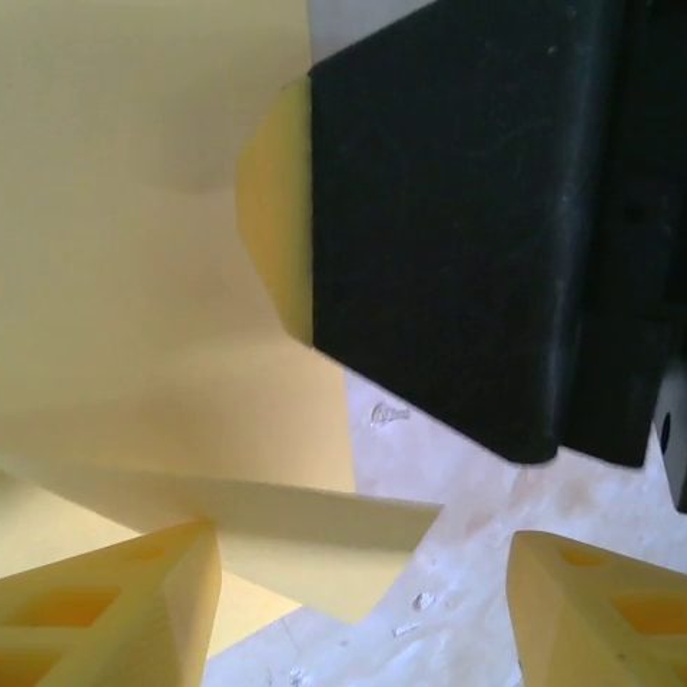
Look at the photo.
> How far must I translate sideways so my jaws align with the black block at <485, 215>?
1 cm to the right
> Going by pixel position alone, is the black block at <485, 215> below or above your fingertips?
above
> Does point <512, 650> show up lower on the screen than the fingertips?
yes
